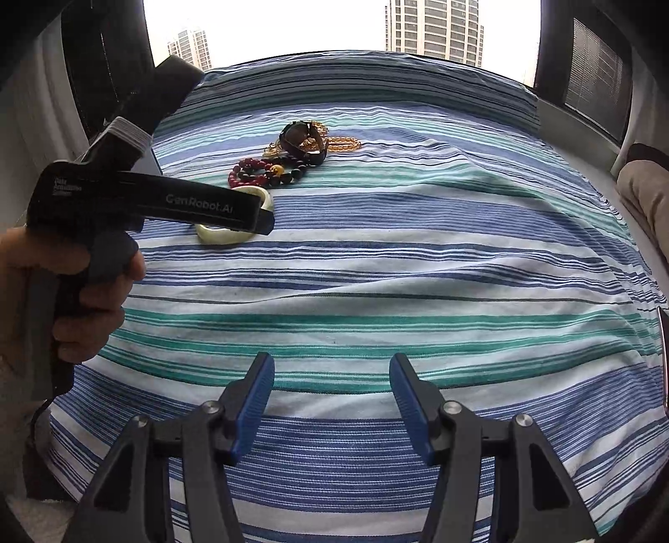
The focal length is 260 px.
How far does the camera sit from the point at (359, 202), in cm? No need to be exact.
22
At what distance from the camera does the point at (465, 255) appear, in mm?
179
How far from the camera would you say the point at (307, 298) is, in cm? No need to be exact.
16
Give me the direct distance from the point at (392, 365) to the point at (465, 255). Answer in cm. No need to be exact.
12
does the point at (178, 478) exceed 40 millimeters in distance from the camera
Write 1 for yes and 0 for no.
1
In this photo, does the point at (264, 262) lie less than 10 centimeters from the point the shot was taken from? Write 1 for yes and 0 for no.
0
